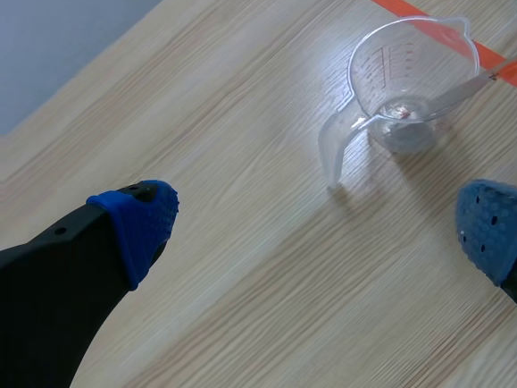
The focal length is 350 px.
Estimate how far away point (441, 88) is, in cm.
32.8
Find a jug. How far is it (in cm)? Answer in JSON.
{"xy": [412, 59], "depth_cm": 30.9}
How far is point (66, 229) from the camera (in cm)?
7.7
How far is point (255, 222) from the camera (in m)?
0.343
